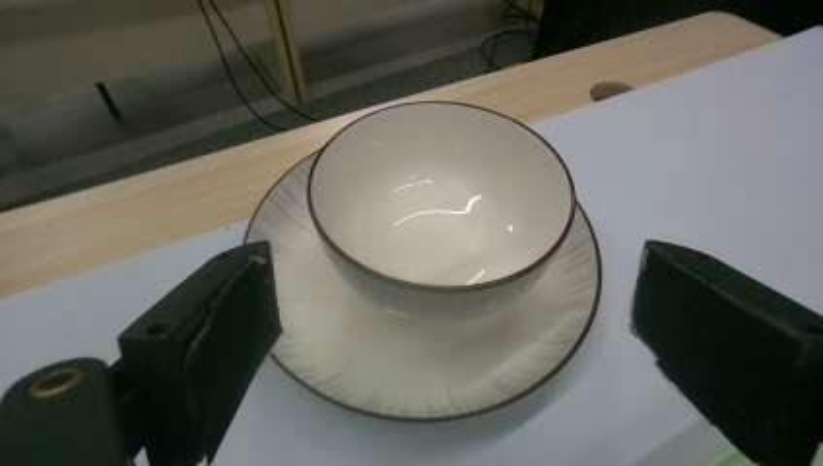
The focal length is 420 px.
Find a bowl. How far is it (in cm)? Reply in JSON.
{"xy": [455, 162], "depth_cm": 22.8}
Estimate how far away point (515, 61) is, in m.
1.614
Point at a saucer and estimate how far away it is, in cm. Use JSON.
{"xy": [406, 364], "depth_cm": 19.9}
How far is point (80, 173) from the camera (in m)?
1.290
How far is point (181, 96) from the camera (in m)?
1.517
